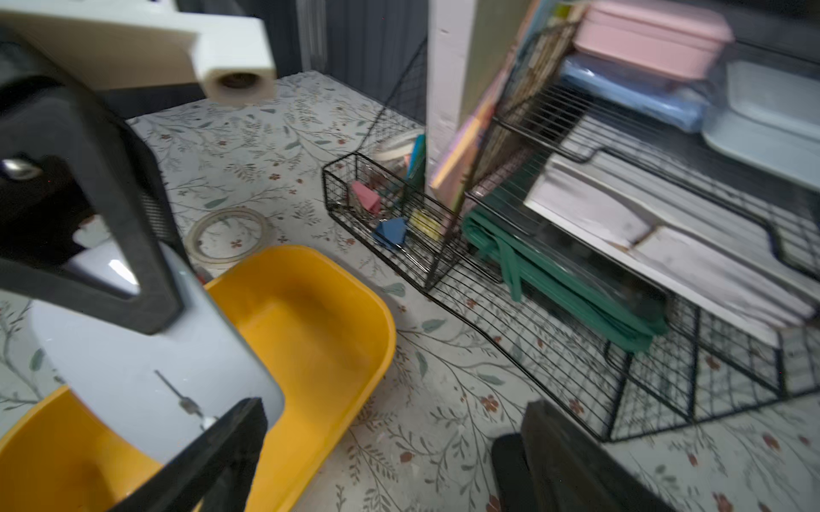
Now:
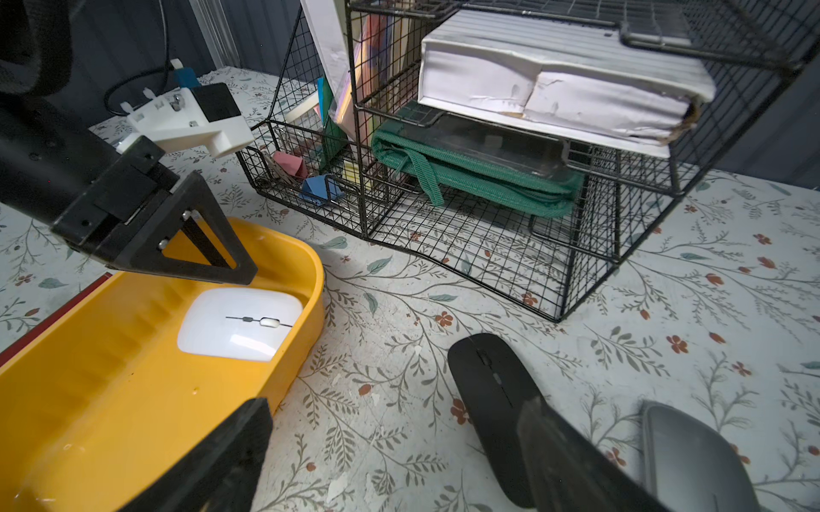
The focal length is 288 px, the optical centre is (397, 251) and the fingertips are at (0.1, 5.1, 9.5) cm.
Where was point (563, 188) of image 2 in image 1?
[649, 329]
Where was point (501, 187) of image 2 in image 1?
[581, 302]
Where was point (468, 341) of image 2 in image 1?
[517, 440]
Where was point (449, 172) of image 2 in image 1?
[532, 270]
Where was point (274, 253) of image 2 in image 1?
[347, 297]
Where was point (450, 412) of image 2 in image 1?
[485, 508]
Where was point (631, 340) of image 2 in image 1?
[676, 485]
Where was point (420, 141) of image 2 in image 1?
[510, 233]
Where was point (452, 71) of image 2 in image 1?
[569, 191]
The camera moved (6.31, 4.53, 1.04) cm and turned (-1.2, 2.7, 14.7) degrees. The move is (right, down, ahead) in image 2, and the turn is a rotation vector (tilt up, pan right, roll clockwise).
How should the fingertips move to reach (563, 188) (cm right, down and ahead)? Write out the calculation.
Match in image 1: (649, 329)
Lens distortion: small
Without the rotation = (649, 329) rotated by (1.2, -2.7, -14.7) degrees = (635, 258)
Disparity in x = 635 − 563 = 72 px
Pixels from centre = 635 − 397 = 238 px
Depth = (focal length × move right − pixels from centre × move ahead) / disparity = (288 × 6.31 − 238 × 1.04) / 72 = (1817.28 − 247.52) / 72 = 1569.76 / 72 = 21.8 cm
Right of the camera ≈ 12.6 cm
Down from the camera ≈ -4.4 cm
From the fingertips = (right, down, depth) − fingertips = (12.6, -4.4, 21.8) − (0.1, 5.1, 9.5) = (12.5, -9.5, 12.3) cm
If I closed now, would that point be between the fingertips? no
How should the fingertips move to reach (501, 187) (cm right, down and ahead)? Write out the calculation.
Match in image 1: (581, 302)
Lens distortion: small
Without the rotation = (581, 302) rotated by (1.2, -2.7, -14.7) degrees = (568, 249)
Disparity in x = 568 − 501 = 67 px
Pixels from centre = 568 − 397 = 171 px
Depth = (focal length × move right − pixels from centre × move ahead) / disparity = (288 × 6.31 − 171 × 1.04) / 67 = (1817.28 − 177.84) / 67 = 1639.44 / 67 = 24.5 cm
Right of the camera ≈ 8.8 cm
Down from the camera ≈ -5.1 cm
From the fingertips = (right, down, depth) − fingertips = (8.8, -5.1, 24.5) − (0.1, 5.1, 9.5) = (8.7, -10.2, 15.0) cm
If I closed now, would that point be between the fingertips? no
